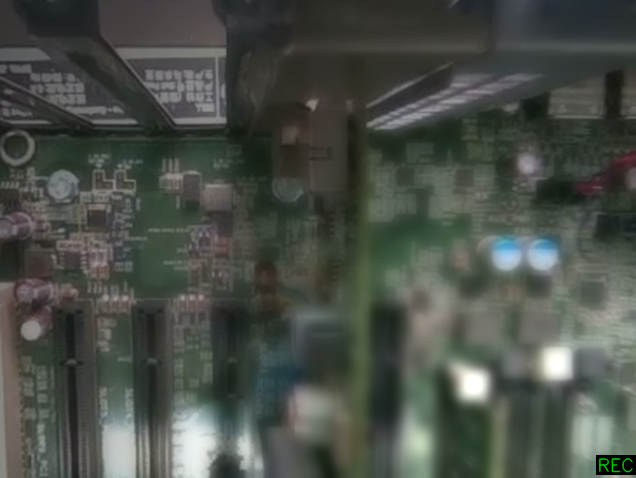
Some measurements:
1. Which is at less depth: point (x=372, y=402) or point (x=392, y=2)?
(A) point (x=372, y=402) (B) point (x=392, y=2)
B
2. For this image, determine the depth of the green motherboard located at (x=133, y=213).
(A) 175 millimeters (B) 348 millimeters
A
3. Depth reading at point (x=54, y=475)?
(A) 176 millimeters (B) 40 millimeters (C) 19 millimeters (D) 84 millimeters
A
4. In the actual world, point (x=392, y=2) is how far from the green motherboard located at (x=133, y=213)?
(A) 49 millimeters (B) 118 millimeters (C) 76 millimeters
B
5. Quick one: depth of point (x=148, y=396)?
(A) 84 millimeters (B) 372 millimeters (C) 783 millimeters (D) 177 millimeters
D
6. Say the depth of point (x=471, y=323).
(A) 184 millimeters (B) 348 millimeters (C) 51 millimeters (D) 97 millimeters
A
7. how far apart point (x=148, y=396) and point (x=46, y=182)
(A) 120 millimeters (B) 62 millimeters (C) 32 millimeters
B
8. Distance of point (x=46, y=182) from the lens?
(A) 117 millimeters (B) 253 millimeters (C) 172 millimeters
C
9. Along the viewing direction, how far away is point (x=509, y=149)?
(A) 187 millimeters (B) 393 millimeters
A
